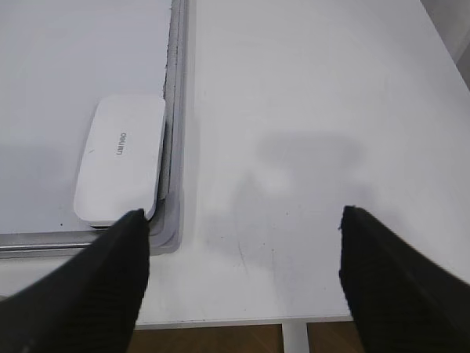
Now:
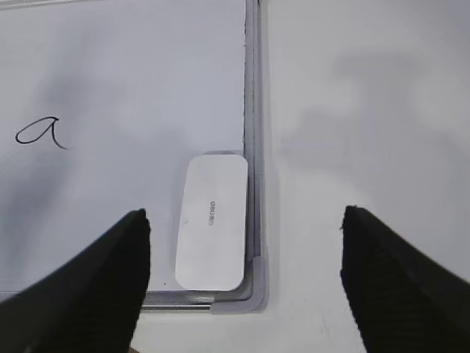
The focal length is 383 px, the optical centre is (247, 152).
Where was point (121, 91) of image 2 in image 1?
[29, 39]
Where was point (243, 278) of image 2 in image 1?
[153, 212]
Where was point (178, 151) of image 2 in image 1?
[89, 95]
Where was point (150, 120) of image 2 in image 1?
[60, 66]
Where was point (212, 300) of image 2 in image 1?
hidden
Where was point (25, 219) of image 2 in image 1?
out of view
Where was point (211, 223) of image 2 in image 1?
[119, 154]
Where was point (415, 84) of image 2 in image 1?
[334, 54]
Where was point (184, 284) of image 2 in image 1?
[82, 213]
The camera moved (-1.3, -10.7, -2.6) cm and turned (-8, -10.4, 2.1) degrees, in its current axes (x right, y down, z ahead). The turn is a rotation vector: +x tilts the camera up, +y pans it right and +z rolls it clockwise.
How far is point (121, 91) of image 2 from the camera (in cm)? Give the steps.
Same point in image 1: (29, 39)
Lens distortion: small
Corrected for the turn = (29, 39) rotated by (8, 10.4, -2.1) degrees = (101, -3)
Parallax in y = -3 − 91 = -94 px
Pixels from centre = -3 − 152 = -155 px
Depth = (focal length × move down − pixels from centre × move ahead) / parallax = (383 × (-10.7) − (-155) × (-2.6)) / (-94) = (-4098.1 − 403) / (-94) = -4501.1 / (-94) = 47.9 cm
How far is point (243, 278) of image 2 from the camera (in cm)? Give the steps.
Same point in image 1: (153, 212)
Lens distortion: small
Corrected for the turn = (153, 212) rotated by (8, 10.4, -2.1) degrees = (226, 159)
Parallax in y = 159 − 278 = -119 px
Pixels from centre = 159 − 152 = 7 px
Depth = (focal length × move down − pixels from centre × move ahead) / parallax = (383 × (-10.7) − 7 × (-2.6)) / (-119) = (-4098.1 − (-18.2)) / (-119) = -4079.9 / (-119) = 34.3 cm
